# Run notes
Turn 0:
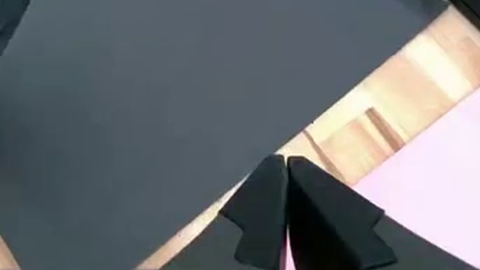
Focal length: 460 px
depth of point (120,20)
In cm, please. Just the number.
29.0
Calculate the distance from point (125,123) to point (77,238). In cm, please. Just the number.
6.8
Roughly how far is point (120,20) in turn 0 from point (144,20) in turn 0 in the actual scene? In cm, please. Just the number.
1.5
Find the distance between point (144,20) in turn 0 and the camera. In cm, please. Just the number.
29.0
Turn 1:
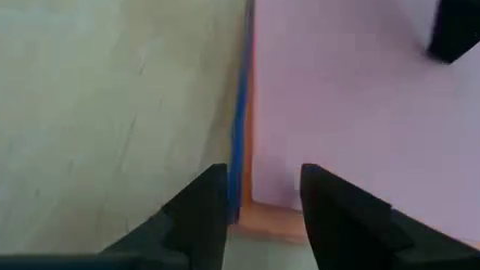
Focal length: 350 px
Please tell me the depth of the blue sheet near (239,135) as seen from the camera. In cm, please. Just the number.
12.2
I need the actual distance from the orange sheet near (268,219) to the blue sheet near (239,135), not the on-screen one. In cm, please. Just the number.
3.0
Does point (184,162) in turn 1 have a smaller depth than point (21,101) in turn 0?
yes
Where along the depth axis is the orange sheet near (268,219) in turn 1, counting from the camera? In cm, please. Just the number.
11.8
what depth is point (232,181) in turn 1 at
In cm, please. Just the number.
11.7
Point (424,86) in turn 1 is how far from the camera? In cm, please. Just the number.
16.4
